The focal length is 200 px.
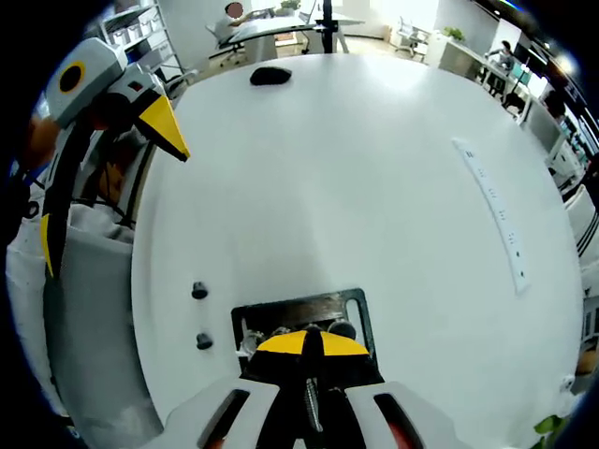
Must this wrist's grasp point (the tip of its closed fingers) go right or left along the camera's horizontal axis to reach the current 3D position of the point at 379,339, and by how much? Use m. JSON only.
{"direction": "right", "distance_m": 0.068}

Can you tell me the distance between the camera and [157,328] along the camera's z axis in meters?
0.18

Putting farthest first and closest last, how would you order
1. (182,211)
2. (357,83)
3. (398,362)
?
(357,83), (182,211), (398,362)

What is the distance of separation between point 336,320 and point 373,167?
197mm

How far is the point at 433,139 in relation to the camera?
26.4cm

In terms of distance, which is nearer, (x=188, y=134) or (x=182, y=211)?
(x=182, y=211)

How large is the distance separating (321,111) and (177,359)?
420 mm

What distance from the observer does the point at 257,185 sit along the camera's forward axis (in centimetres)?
23.8

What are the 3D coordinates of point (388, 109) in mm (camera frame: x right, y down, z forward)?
(148, -238, 289)

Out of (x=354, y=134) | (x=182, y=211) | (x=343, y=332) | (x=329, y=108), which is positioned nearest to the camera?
(x=343, y=332)

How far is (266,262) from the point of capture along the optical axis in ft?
0.68

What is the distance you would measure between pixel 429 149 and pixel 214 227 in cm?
33.7

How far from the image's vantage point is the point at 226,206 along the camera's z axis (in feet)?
0.76

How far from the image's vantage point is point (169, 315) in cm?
18.6

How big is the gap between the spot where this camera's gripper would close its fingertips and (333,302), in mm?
31

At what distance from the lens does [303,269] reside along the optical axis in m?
0.20

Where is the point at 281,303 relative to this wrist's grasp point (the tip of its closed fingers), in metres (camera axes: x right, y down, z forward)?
(-0.026, -0.010, 0.027)

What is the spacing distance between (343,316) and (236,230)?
0.495ft

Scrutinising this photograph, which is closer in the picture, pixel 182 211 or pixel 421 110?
pixel 182 211

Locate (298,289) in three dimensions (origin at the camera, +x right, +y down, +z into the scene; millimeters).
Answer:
(-11, 51, 195)

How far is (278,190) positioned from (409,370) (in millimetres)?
260

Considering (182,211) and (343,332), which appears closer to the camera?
(343,332)

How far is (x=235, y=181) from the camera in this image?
0.24 metres

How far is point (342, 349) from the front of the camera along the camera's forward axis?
0.08 meters

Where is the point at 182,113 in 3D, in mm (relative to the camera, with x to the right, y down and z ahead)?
(-293, -291, 325)

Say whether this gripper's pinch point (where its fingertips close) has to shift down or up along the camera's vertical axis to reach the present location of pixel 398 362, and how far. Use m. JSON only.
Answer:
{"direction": "down", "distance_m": 0.069}

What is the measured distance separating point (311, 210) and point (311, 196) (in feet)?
0.06
